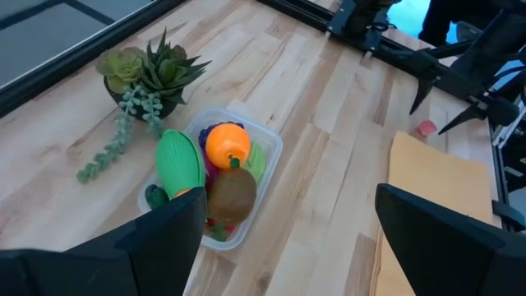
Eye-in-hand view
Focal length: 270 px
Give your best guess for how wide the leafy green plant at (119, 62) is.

0.057 meters

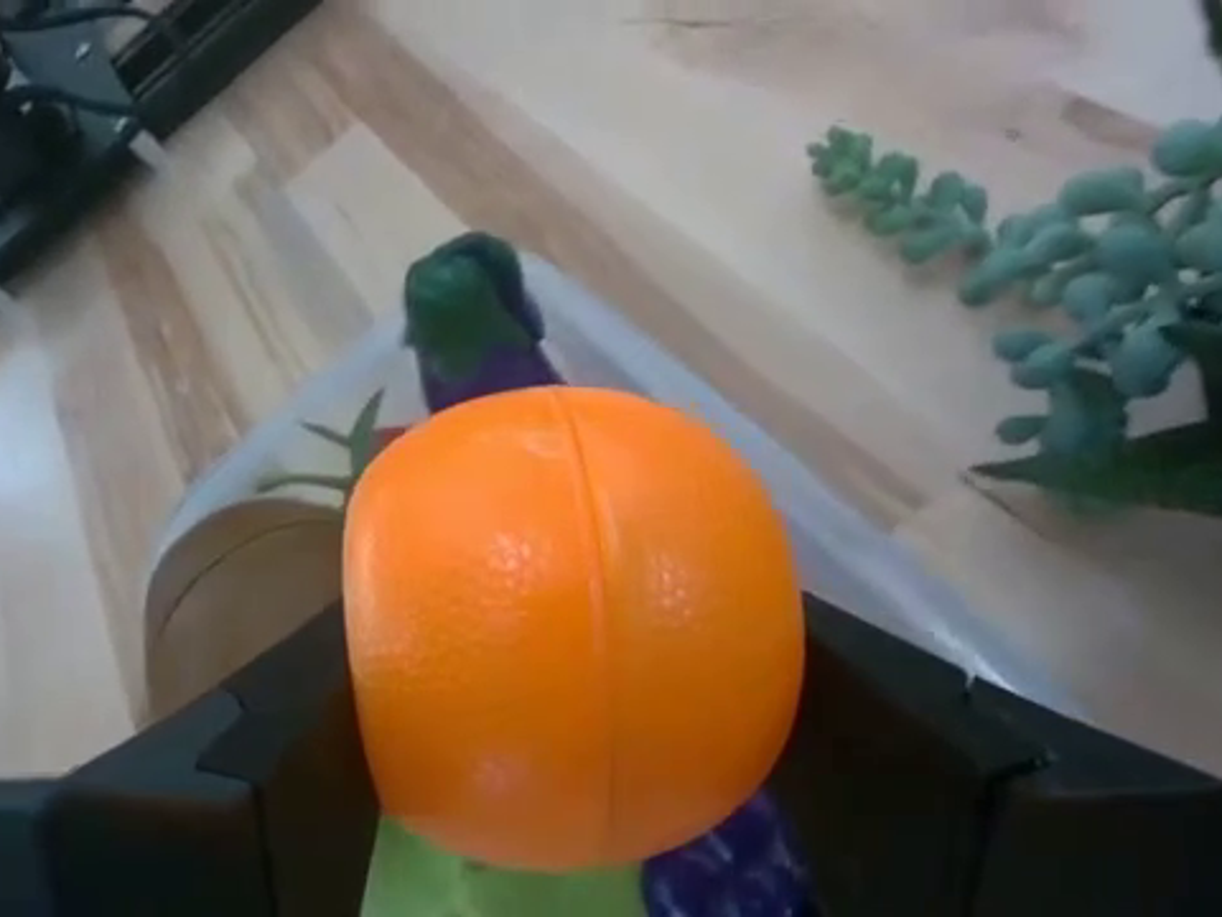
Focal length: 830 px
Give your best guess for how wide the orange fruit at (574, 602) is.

0.044 meters

